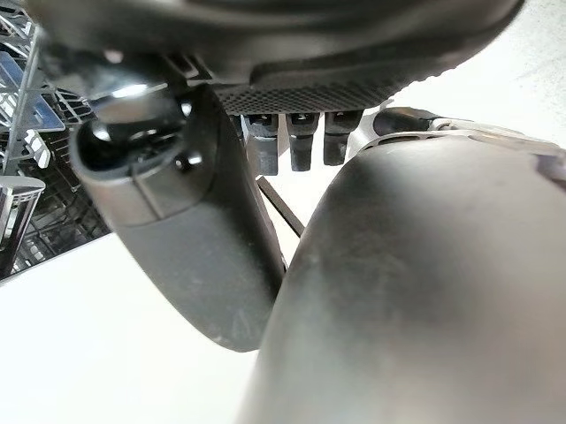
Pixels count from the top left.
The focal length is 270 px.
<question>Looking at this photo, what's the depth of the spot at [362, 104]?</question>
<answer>Approx. 7.9 cm.</answer>
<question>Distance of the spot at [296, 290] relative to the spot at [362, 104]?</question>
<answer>Approx. 5.7 cm.</answer>
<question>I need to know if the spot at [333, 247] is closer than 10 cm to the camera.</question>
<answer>Yes.</answer>
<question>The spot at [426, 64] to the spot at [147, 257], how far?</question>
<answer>Approx. 7.2 cm.</answer>
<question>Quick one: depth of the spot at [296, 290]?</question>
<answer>Approx. 7.4 cm.</answer>
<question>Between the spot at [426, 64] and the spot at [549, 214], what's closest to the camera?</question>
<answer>The spot at [426, 64].</answer>
